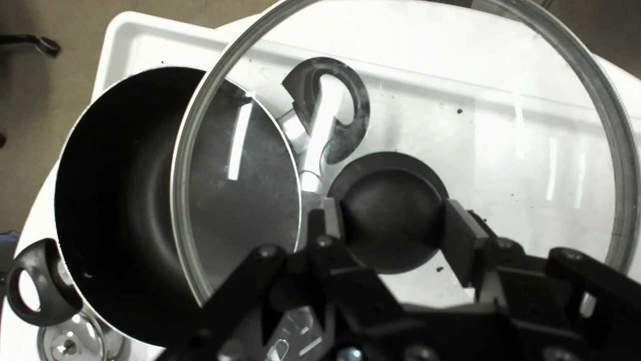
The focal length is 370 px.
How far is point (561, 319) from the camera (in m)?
0.086
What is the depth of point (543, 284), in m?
0.098
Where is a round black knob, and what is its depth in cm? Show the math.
Position in the image: (390, 213)
Endpoints: (373, 153), (414, 268)
Size in the image = sqrt((414 - 373)^2 + (268 - 153)^2) = 122 px
Physical size: about 5.7 cm
Depth = focal length * physical size / size in the image = 370 * 5.7 / 122 = 17.3 cm
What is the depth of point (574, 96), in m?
0.338
